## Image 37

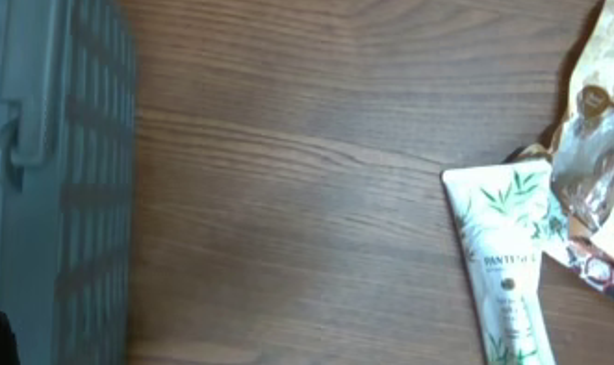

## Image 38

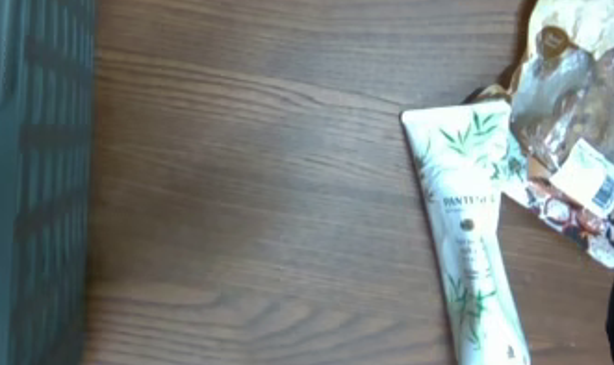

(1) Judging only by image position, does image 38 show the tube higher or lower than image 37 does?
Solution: Higher
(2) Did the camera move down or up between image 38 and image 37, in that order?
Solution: Up
